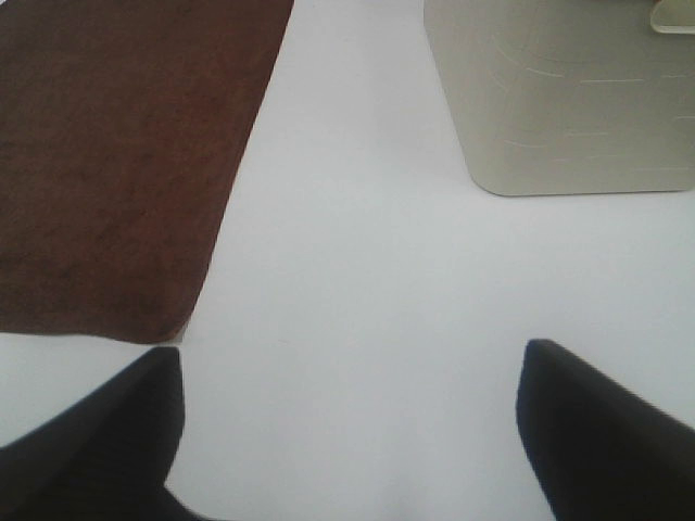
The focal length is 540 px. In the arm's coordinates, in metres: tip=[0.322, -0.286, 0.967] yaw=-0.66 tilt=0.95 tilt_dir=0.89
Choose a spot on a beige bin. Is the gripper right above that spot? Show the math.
Beige bin: pixel (565, 98)
Spot straight below the gripper: (327, 519)
Error right in the image ≈ 0.160 m
Error up in the image ≈ 0.249 m
Image right, in the arm's axes = (cos(yaw), sin(yaw)) = (cos(-0.66), sin(-0.66)) = (0.790, -0.613)
Image up, in the arm's axes = (-sin(yaw), cos(yaw)) = (0.613, 0.790)
Move = error right × image right + error up × image up = 0.160 × (0.790, -0.613) + 0.249 × (0.613, 0.790) = (0.279, 0.099) m
New position = tip + move = (0.322, -0.286) + (0.279, 0.099) = (0.601, -0.187) m
Distance to move = √(0.279² + 0.099²) = 0.296 m
Lined up (within 0.02 m)? 0.296 ≥ 0.02, so no
